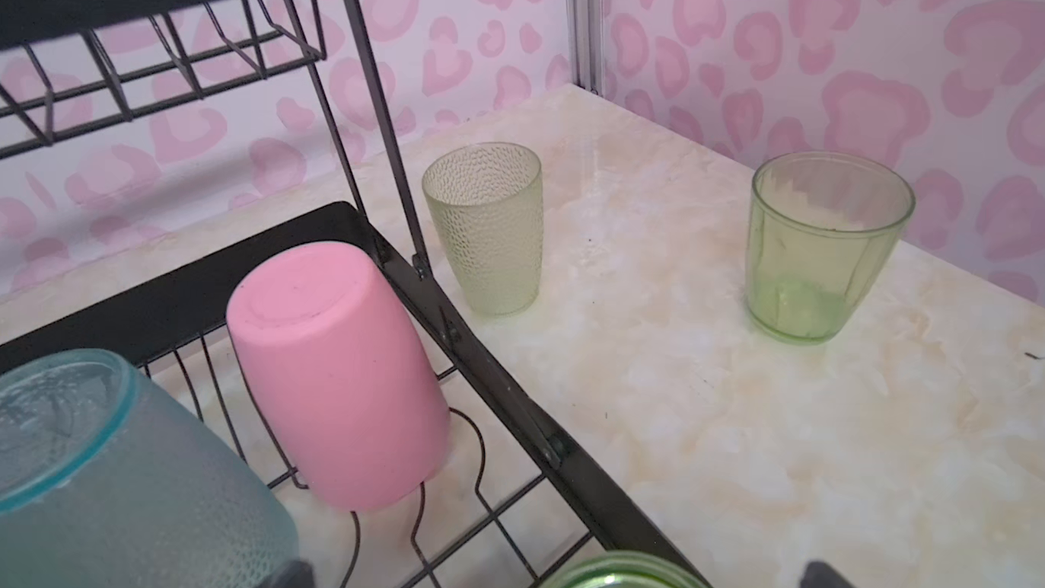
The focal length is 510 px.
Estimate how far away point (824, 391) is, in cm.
30.4
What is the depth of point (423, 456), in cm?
25.1
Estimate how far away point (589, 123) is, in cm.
59.0
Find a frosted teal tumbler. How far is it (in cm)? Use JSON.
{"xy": [90, 490], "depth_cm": 15.1}
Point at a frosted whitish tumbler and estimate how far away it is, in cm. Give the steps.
Position in the image: (485, 229)
Endpoints: (436, 230), (543, 227)
Size in pixels = √((543 − 436)² + (230 − 227)²) = 107 px
True size ≈ 6.8 cm
Distance = focal length × true size / size in pixels = 510 × 6.8 / 107 = 32.4 cm
